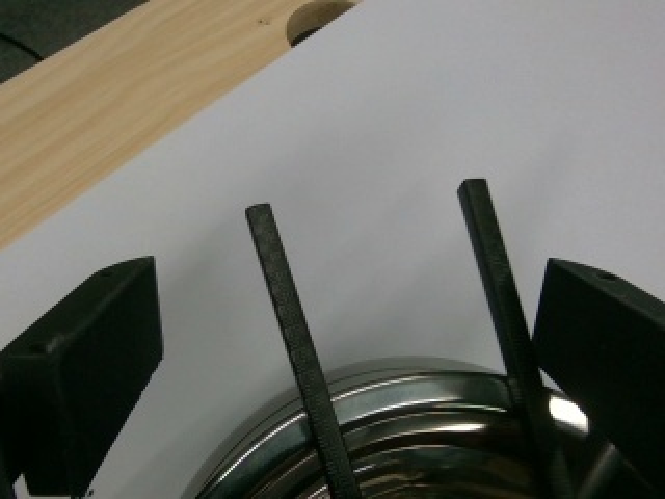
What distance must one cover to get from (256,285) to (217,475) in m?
0.076

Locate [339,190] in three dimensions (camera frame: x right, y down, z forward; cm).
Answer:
(0.2, -2.3, 17.5)

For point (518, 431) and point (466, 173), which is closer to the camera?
point (518, 431)

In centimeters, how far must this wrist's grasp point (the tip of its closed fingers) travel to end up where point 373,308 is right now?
4.7

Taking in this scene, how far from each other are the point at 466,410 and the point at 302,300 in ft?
0.240

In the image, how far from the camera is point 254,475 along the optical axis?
0.089 metres

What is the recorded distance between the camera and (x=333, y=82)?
19.5 centimetres

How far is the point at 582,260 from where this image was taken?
0.561 feet

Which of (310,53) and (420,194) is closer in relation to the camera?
(420,194)

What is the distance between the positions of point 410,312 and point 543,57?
0.454 feet

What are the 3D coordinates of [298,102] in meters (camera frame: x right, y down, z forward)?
(-0.015, -0.062, 0.190)

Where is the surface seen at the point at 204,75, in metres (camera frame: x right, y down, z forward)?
(-0.063, -0.085, 0.217)

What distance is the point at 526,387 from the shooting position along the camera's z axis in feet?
0.274

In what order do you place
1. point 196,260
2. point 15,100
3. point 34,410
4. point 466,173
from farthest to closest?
point 15,100, point 466,173, point 196,260, point 34,410

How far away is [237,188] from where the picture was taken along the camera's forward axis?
172mm

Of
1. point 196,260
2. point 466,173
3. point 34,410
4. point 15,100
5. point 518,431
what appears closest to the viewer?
point 34,410

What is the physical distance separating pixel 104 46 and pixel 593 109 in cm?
23.1

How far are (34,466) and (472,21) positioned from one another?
23.2cm

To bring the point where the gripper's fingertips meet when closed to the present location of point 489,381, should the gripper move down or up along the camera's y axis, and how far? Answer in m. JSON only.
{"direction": "down", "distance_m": 0.018}

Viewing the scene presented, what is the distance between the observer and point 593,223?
177 millimetres

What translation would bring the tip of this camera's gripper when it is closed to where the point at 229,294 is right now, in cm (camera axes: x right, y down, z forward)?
(-3.9, 0.8, 4.2)

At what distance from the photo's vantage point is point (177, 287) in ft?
0.509

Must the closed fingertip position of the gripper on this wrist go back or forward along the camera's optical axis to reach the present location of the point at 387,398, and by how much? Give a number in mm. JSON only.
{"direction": "back", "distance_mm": 17}

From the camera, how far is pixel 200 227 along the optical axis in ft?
0.541

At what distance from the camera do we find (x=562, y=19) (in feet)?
0.718

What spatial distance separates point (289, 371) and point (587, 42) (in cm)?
20.1

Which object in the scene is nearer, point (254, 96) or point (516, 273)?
point (516, 273)
